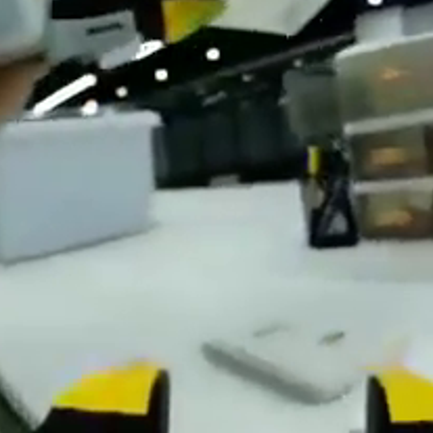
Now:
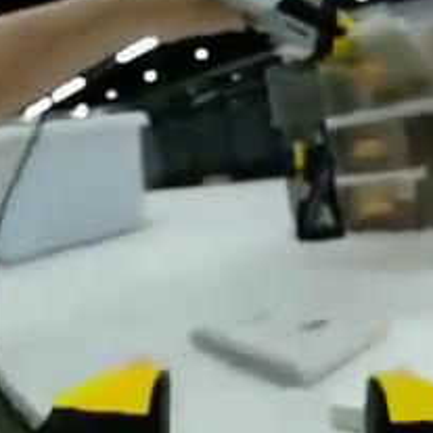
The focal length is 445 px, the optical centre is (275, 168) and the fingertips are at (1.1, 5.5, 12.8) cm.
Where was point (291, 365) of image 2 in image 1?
[304, 380]
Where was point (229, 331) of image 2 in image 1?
[240, 343]
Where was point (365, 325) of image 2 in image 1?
[378, 339]
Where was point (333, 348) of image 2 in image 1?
[346, 363]
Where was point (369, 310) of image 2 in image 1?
[383, 324]
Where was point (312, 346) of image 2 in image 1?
[325, 361]
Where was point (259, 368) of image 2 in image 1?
[271, 382]
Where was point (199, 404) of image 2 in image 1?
[207, 417]
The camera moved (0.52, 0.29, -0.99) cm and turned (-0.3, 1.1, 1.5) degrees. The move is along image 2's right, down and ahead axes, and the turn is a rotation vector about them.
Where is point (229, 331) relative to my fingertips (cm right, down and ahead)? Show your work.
Match in image 1: (240, 343)
Lens distortion: large, but it has little effect on this depth
With the camera's turn undone = (240, 343) rotated by (0.3, -1.1, -1.5) degrees = (236, 342)
Parallax in y = 342 - 331 = 11 px
Pixels from centre = 342 - 168 = 174 px
Depth = (focal length * move down - pixels from centre * move ahead) / parallax = (445 * 0.29 - 174 * (-0.99)) / 11 = (129.05 - (-172.26)) / 11 = 301.31 / 11 = 27.4 cm
Right of the camera ~ -3.0 cm
Down from the camera ~ 10.6 cm
Offset = (right, down, depth) - fingertips = (-3.0, 10.6, 27.4) - (1.1, 5.5, 12.8) = (-4.1, 5.1, 14.6) cm
Between the fingers? no
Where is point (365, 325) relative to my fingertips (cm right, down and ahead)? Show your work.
Match in image 1: (378, 339)
Lens distortion: too large to triangulate
Depth by eye ~ 25.8 cm
Right of the camera ~ 5.5 cm
Down from the camera ~ 9.7 cm
Offset = (right, down, depth) - fingertips = (5.5, 9.7, 25.8) - (1.1, 5.5, 12.8) = (4.4, 4.2, 13.0) cm
Between the fingers? no
